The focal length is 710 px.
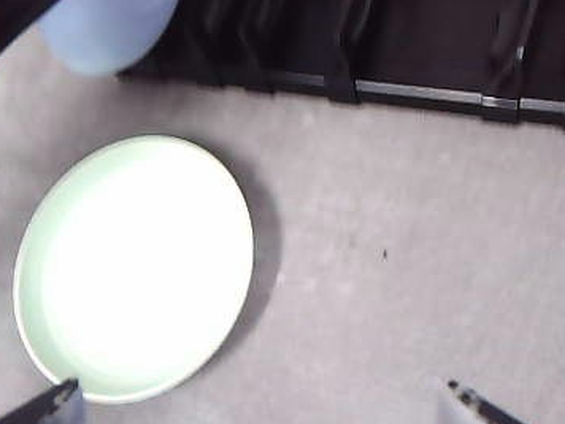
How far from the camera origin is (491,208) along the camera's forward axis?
46.2 cm

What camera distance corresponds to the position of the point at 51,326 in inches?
21.51

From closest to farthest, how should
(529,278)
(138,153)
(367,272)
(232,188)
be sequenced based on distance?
(529,278), (367,272), (232,188), (138,153)

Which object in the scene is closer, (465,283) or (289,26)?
(465,283)

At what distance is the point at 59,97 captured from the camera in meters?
0.64

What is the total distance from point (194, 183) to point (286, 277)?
0.11m

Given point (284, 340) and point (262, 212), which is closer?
point (284, 340)

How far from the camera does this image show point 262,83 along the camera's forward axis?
21.33 inches

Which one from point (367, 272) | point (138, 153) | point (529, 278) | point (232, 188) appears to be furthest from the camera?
point (138, 153)

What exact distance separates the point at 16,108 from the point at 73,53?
0.21m

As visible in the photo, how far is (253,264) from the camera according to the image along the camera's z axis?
0.51 meters

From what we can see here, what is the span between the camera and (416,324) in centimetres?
45.3

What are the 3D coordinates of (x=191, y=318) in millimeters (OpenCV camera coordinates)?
(-66, 77, 513)

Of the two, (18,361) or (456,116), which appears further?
(18,361)

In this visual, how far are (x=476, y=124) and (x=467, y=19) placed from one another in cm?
7.5

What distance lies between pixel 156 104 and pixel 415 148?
8.77 inches

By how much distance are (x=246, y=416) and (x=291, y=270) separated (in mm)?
104

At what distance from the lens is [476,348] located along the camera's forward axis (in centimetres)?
43.5

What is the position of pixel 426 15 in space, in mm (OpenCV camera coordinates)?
(101, -138, 518)

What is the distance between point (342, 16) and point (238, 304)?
20.8 cm

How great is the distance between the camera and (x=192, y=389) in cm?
49.4

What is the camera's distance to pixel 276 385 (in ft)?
1.55

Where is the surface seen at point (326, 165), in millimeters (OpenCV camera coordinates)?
(31, -33, 517)
